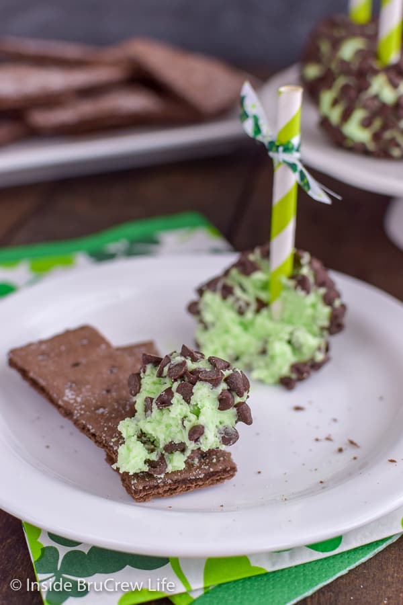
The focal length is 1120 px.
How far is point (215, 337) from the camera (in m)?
0.301
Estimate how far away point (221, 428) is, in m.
0.254
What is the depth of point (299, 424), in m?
0.281
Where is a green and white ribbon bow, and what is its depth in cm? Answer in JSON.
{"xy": [275, 149], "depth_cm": 28.4}
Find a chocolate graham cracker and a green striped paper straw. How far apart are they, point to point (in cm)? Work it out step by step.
Chocolate graham cracker: at (107, 402), depth: about 27.5 cm
Green striped paper straw: at (284, 191), depth: about 29.1 cm
Offset in the image plane: about 7.0 cm
Depth offset = 29.1 - 27.5 = 1.6 cm
Straight-line distance = sqrt(offset in the image plane^2 + depth offset^2) = sqrt(7.0^2 + 1.6^2) = 7.2 cm
